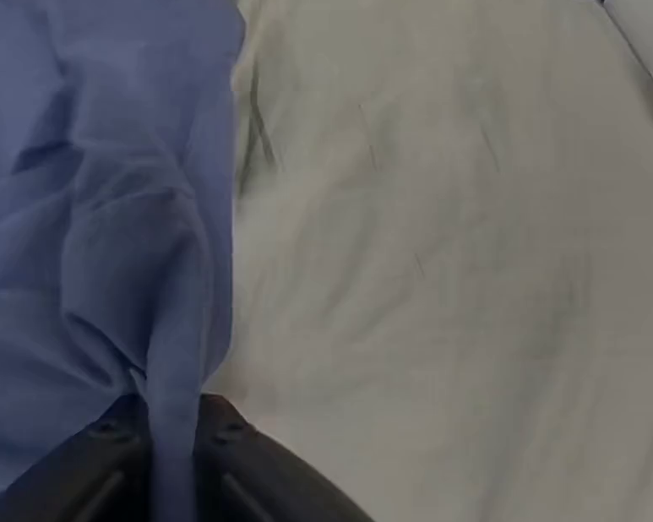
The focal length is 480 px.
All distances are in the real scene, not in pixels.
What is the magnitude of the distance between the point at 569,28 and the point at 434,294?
24.1 cm

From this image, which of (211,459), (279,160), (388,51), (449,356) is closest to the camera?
(211,459)

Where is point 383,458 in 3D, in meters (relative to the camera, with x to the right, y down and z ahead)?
(0.027, 0.079, 0.189)

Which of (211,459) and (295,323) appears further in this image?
(295,323)

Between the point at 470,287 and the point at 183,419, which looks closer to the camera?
the point at 183,419

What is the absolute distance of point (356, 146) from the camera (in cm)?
24.2

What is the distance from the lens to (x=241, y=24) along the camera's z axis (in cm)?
25.9

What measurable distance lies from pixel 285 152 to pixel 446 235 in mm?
88

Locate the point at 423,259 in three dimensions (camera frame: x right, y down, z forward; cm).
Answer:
(4.5, 0.0, 22.3)

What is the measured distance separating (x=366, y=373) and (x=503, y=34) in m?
0.24

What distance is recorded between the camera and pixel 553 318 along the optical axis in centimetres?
22.1

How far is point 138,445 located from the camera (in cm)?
8.1

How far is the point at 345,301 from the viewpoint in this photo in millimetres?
211

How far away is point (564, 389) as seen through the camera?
20.9 centimetres

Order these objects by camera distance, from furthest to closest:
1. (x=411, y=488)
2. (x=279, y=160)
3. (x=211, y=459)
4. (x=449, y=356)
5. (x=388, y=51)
(x=388, y=51) → (x=279, y=160) → (x=449, y=356) → (x=411, y=488) → (x=211, y=459)

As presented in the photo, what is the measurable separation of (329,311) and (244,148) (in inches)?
3.60

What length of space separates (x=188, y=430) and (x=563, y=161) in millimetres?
249

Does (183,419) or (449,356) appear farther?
(449,356)

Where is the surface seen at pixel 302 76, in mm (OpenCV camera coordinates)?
(-10, -102, 256)

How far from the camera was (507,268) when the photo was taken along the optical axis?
228 millimetres

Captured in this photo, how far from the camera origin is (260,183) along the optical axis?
0.23 m

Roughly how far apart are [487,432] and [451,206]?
10.5 centimetres

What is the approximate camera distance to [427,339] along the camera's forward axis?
8.25 inches
